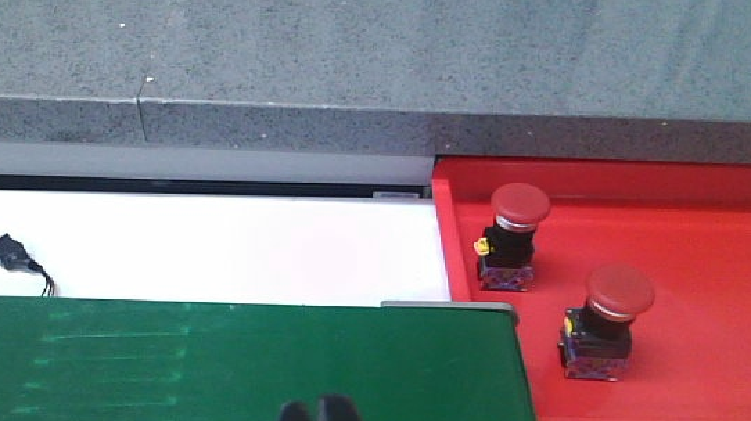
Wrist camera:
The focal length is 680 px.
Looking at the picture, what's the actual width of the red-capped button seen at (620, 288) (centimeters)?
4 cm
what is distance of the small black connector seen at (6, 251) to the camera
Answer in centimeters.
51 cm
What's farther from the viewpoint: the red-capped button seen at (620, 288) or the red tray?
the red tray
